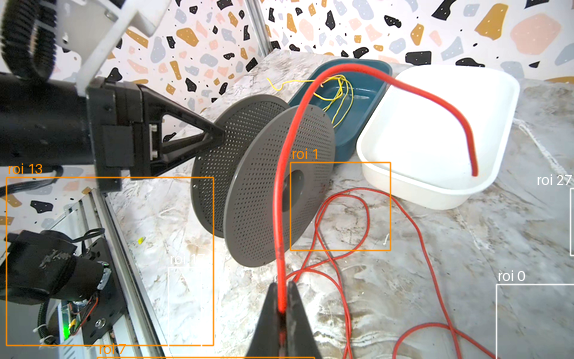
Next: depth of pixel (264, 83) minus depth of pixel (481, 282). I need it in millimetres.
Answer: by 404mm
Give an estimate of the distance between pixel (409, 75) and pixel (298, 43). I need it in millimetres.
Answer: approx 436mm
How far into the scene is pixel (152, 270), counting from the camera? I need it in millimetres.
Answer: Close to 374mm.
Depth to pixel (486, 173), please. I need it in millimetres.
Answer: About 242mm from the camera.
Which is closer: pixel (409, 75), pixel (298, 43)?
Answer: Pretty sure it's pixel (409, 75).
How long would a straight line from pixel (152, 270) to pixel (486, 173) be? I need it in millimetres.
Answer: Approximately 528mm.
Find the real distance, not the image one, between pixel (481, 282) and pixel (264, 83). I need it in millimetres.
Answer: They're about 631mm apart.
